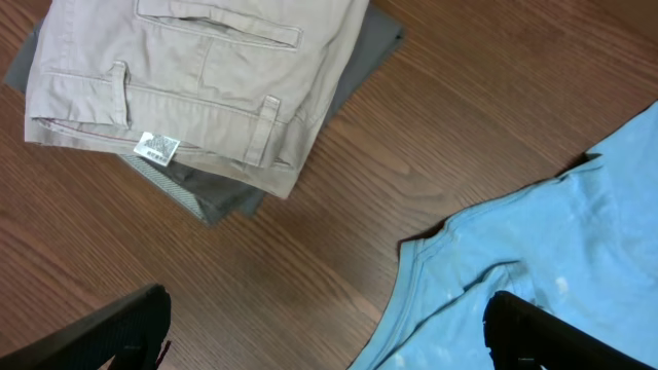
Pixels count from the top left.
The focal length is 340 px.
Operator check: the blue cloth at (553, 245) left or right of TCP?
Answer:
right
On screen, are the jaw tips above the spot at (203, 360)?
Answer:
yes
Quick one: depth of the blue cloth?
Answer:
12.1 inches
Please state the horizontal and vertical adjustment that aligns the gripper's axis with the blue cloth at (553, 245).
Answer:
right 8.1 inches, down 4.4 inches
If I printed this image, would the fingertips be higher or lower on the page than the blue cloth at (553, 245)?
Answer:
lower
